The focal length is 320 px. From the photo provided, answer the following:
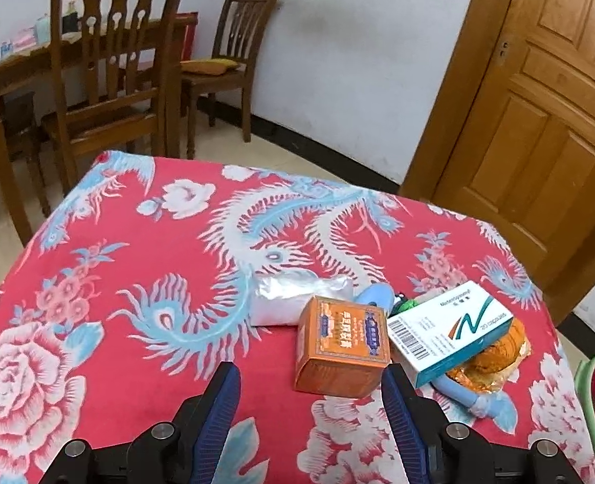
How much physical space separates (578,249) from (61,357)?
1708mm

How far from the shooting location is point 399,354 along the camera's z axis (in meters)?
0.180

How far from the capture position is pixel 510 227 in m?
1.296

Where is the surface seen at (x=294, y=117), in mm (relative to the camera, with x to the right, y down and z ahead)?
(-22, -683, 1638)

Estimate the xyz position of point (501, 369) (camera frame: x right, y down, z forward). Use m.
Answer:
(0.149, 0.088, 0.181)

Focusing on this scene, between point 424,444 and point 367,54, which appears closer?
point 424,444

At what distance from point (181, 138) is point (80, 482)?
176.4 cm

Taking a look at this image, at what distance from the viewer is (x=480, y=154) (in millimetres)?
1300

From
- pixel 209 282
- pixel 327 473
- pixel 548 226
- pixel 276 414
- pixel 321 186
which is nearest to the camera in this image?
pixel 327 473

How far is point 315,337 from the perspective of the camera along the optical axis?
16.4cm

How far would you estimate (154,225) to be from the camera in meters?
0.281

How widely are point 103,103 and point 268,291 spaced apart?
90.0 centimetres

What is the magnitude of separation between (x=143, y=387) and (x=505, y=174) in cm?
157.5

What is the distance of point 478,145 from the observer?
1.292 meters

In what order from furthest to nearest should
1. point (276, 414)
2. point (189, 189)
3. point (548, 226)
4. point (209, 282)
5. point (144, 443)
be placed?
point (548, 226) > point (189, 189) > point (209, 282) > point (276, 414) > point (144, 443)

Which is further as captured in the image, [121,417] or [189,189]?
[189,189]

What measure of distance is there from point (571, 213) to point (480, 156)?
1.710 ft

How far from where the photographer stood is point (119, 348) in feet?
0.596

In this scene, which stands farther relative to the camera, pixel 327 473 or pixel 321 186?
pixel 321 186

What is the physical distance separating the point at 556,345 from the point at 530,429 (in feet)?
0.409

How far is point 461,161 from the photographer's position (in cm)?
137.9

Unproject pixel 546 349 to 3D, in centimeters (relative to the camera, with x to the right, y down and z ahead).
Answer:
(26.3, 10.2, 24.2)

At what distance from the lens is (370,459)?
0.501ft
